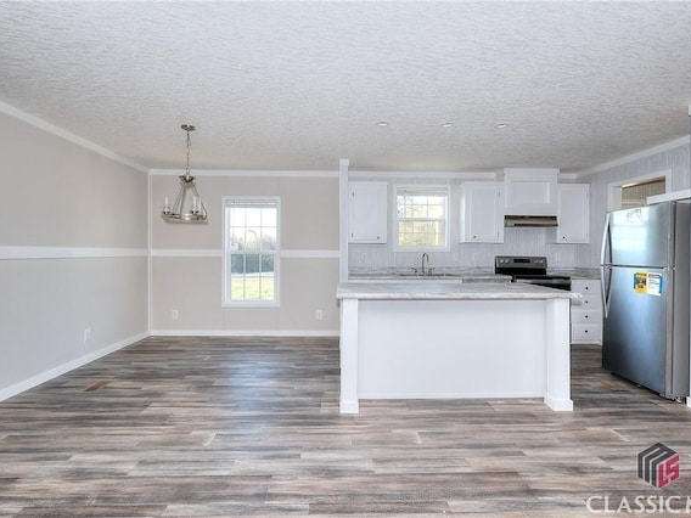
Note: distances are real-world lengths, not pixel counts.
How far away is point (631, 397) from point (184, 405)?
3703 mm

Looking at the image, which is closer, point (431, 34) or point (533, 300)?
point (431, 34)

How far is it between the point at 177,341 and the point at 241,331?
34.3 inches

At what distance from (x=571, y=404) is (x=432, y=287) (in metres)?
1.38

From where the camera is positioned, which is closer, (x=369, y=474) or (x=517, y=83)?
(x=369, y=474)

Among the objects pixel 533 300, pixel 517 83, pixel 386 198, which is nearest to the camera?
pixel 517 83

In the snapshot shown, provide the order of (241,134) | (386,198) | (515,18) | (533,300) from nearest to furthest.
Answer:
(515,18), (533,300), (241,134), (386,198)

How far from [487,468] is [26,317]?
3.86 m

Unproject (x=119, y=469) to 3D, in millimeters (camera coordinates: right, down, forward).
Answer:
(-1255, 1174, 2433)

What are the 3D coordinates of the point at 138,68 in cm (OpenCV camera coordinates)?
(-131, -120, 276)

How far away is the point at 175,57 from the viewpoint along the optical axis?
2.60m

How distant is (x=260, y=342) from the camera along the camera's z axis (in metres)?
5.87

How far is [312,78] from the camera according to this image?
2.90 metres

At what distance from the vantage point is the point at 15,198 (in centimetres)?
367

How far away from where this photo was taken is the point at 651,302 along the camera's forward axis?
12.2ft

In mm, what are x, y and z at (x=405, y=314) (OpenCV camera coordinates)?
(493, 453, 3572)

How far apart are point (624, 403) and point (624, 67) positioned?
101 inches

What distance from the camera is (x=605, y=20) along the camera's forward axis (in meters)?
2.15

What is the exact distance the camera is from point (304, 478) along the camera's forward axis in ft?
7.69

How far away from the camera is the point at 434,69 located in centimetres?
276

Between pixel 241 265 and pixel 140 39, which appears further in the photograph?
pixel 241 265

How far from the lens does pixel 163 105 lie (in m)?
3.45

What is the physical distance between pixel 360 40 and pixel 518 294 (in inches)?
84.0
